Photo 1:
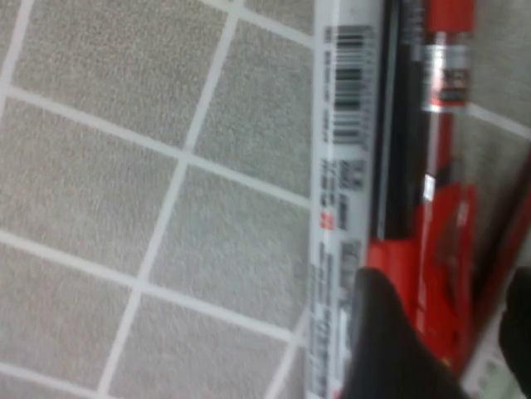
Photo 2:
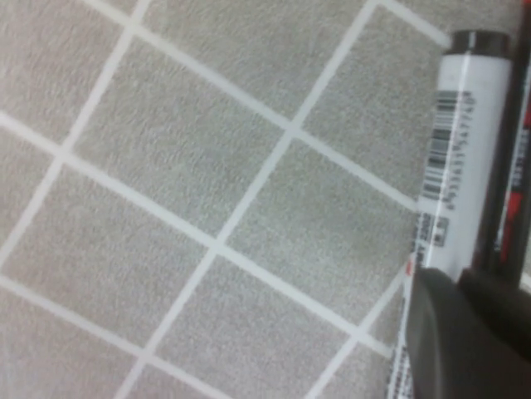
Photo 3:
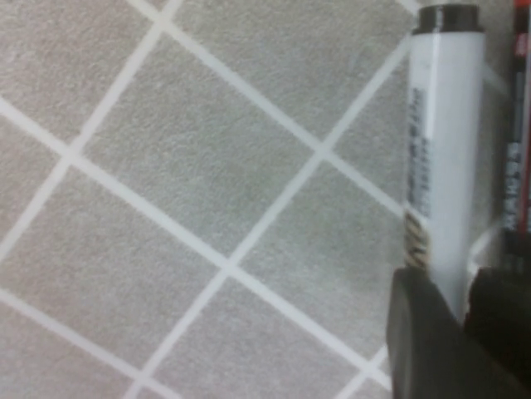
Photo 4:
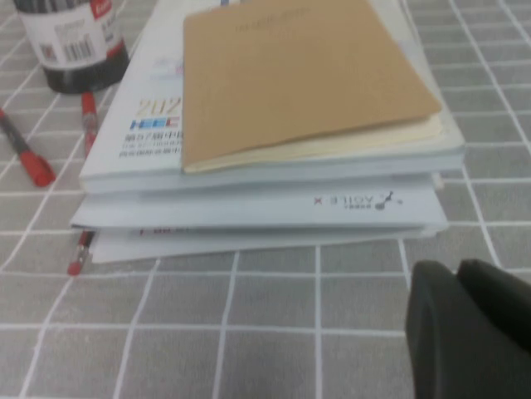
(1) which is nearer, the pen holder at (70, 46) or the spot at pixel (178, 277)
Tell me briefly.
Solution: The spot at pixel (178, 277) is closer to the camera.
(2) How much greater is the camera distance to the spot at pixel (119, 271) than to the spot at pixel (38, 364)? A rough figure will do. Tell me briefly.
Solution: The spot at pixel (119, 271) sits 4 centimetres further back.
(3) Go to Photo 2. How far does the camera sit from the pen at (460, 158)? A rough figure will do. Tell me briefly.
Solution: I'd say 12 centimetres.
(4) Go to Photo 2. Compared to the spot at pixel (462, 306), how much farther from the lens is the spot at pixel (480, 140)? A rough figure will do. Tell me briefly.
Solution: About 3 centimetres.
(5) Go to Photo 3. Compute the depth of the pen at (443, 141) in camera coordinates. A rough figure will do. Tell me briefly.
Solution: I'd estimate 10 centimetres.
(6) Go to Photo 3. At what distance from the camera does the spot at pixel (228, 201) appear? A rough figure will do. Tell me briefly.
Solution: The depth is 13 centimetres.
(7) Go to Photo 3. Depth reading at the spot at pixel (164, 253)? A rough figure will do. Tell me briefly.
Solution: About 13 centimetres from the camera.
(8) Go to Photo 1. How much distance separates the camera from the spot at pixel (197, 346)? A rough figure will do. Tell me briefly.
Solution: Looks like 15 centimetres.
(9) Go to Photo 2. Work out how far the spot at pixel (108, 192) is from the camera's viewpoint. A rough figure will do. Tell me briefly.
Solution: It's 14 centimetres away.
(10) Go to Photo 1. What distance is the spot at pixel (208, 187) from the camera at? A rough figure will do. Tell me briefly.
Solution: Roughly 14 centimetres from the viewpoint.
